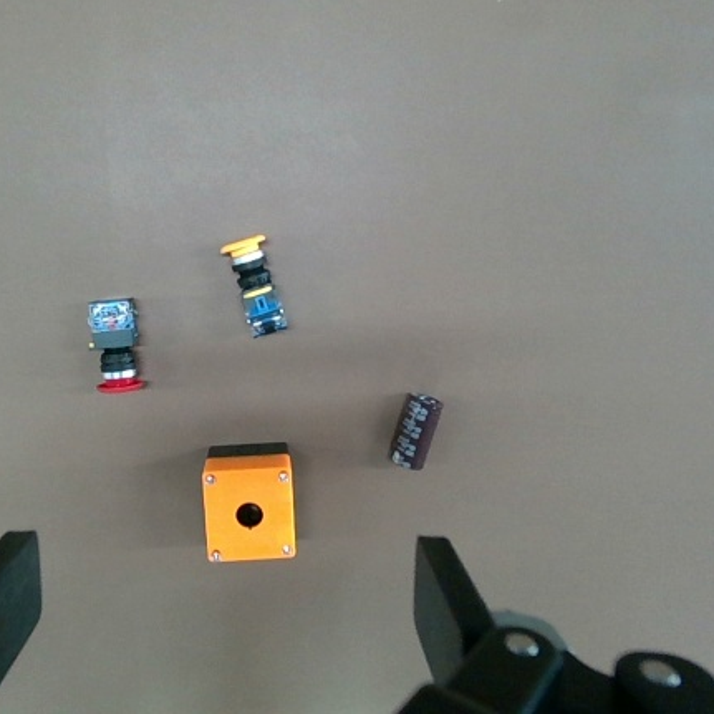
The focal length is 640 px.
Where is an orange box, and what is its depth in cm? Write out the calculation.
Pixel: (247, 477)
Endpoints: (245, 444), (251, 558)
Size in pixels = √((251 - 245)² + (558 - 444)²) = 114 px
True size ≈ 9.4 cm
Distance = focal length × true size / size in pixels = 640 × 9.4 / 114 = 52.8 cm
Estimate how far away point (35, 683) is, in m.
0.600
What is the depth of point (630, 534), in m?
0.590
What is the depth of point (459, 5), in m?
0.520
